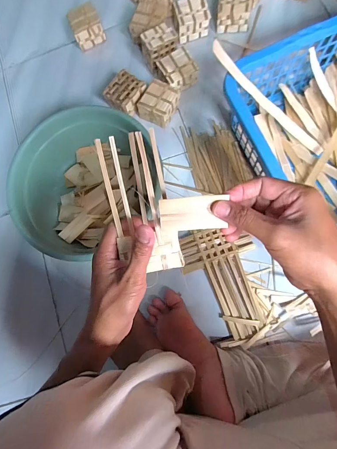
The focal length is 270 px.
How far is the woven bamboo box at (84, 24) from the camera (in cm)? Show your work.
Opposite edges: (78, 5), (94, 47)
Physical size ≈ 11.0 cm
Size in pixels = √((94 − 78)² + (47 − 5)²) = 45 px
Distance = focal length × physical size / size in pixels = 270 × 11.0 / 45 = 66.0 cm
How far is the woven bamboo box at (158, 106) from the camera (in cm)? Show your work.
Opposite edges: (168, 84), (148, 122)
Physical size ≈ 9.4 cm
Size in pixels = √((168 − 148)² + (122 − 84)²) = 43 px
Distance = focal length × physical size / size in pixels = 270 × 9.4 / 43 = 59.0 cm
